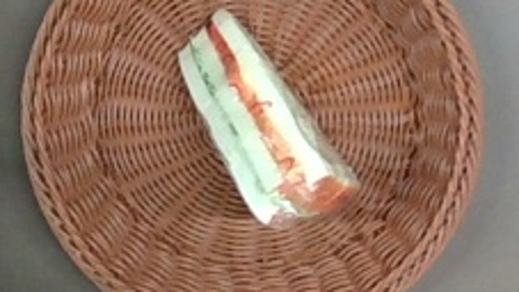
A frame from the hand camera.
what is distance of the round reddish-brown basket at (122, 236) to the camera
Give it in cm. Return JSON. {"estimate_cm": 59.6}
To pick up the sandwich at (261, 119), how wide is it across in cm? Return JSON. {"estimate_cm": 5.7}
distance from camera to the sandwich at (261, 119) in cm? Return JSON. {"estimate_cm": 53.9}
